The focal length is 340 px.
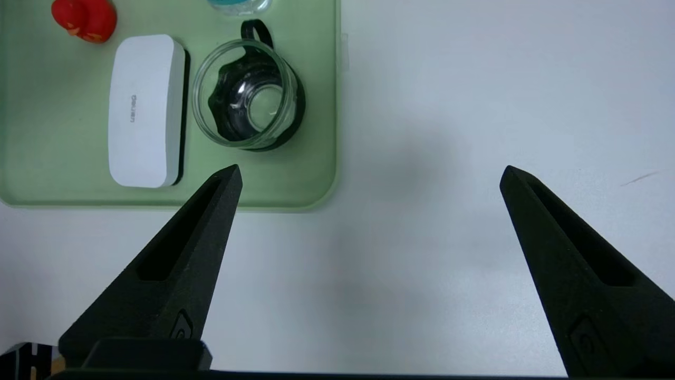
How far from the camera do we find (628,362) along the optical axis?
2.45 inches

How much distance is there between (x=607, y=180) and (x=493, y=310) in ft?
0.377

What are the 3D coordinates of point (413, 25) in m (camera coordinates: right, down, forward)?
(0.055, -0.127, 0.259)

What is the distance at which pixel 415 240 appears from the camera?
0.256 metres

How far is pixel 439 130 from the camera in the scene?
25.2cm

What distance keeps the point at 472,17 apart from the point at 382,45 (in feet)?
0.220

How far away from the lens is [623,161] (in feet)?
0.727

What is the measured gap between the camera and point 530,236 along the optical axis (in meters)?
0.100

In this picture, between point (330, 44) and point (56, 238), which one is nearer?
point (330, 44)

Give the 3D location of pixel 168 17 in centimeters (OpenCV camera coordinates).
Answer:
(-15.9, -16.2, 31.5)

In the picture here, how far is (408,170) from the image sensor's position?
0.846ft

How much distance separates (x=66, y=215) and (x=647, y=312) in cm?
44.0

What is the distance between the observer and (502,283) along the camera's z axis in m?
0.240

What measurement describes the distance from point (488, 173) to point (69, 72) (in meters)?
0.410

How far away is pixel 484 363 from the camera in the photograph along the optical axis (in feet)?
0.793

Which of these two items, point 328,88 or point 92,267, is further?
point 92,267

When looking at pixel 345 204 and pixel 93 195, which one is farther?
pixel 93 195

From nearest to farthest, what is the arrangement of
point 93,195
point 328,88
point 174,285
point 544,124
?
point 174,285, point 544,124, point 328,88, point 93,195

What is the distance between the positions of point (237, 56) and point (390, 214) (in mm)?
164

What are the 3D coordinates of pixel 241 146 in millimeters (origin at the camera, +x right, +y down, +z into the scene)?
(-69, -32, 238)

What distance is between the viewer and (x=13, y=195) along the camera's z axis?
14.31 inches

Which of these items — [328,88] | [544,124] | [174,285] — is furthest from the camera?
[328,88]

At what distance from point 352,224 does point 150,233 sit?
19.5 cm
